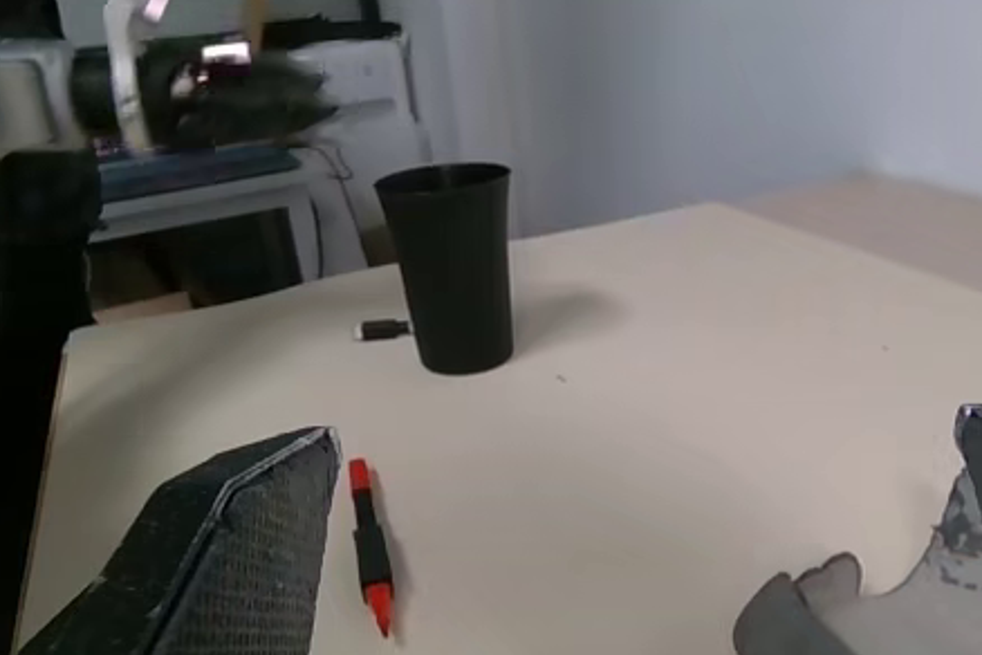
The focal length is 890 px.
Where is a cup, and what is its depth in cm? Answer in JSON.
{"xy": [476, 315], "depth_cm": 53.0}
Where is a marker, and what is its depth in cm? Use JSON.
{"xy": [377, 579], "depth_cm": 35.2}
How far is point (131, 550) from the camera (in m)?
0.068
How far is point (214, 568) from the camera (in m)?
0.068
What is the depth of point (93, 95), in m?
0.476
